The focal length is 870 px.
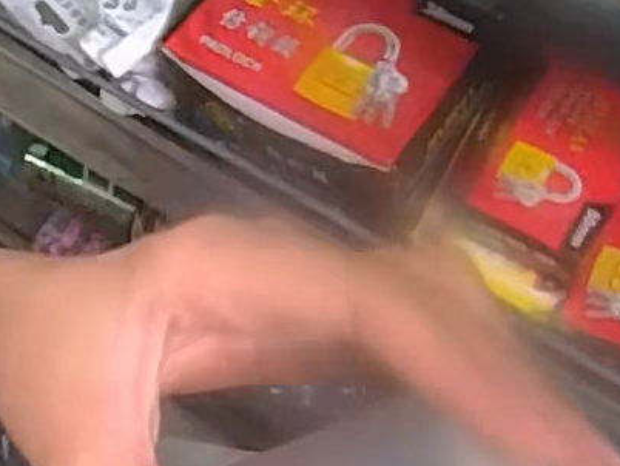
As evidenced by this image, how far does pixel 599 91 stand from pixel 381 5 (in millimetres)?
96

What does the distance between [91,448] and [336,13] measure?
0.789 feet

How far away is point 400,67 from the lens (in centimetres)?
35.2

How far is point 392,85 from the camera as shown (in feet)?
1.140

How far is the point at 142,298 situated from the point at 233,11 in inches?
8.57

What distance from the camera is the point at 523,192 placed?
13.31 inches

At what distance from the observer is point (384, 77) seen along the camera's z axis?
0.348 m

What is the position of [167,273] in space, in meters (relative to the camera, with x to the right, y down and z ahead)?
(-0.029, 0.008, 0.175)

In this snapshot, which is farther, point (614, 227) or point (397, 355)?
point (614, 227)

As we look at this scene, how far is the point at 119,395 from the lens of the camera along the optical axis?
7.08 inches

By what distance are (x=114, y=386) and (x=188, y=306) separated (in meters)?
0.025

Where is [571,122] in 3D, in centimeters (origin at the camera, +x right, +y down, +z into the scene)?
(10.4, -4.4, 35.0)

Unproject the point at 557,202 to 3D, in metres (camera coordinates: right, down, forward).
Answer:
(0.095, -0.011, 0.334)

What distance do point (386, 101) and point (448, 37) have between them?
39 mm

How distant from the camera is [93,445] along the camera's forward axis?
17.9 centimetres

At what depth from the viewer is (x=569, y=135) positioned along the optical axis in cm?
34.9

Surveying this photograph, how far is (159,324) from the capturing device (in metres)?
0.177

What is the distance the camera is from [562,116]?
0.351 meters

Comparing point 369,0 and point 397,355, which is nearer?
point 397,355
